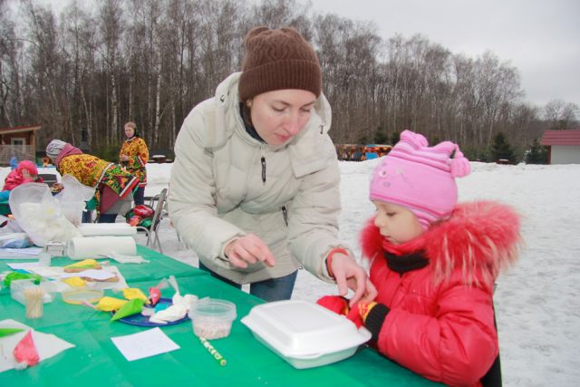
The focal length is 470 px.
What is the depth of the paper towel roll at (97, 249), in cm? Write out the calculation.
Edge pixels: (66, 249), (136, 244)
Actual size ≈ 35.6 cm
Size in the image = √((136 − 66)² + (249 − 244)²) = 70 px
Depth = focal length × actual size / size in the image = 470 × 35.6 / 70 = 239.0 cm
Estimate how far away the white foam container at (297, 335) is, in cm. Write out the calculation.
Edge pixels: (255, 305), (346, 358)
Actual size ≈ 26.5 cm
Size in the image = √((346 − 255)² + (358 − 305)²) = 105 px
Depth = focal length × actual size / size in the image = 470 × 26.5 / 105 = 118.6 cm
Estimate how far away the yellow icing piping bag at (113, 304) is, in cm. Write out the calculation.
Edge pixels: (95, 306), (126, 300)
Actual size ≈ 10.5 cm
Size in the image = √((126 − 95)² + (306 − 300)²) = 32 px
Depth = focal length × actual size / size in the image = 470 × 10.5 / 32 = 154.2 cm
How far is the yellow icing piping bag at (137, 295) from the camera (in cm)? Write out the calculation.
Edge pixels: (121, 291), (147, 297)
Actual size ≈ 9.6 cm
Size in the image = √((147 − 121)² + (297 − 291)²) = 27 px
Depth = focal length × actual size / size in the image = 470 × 9.6 / 27 = 167.1 cm
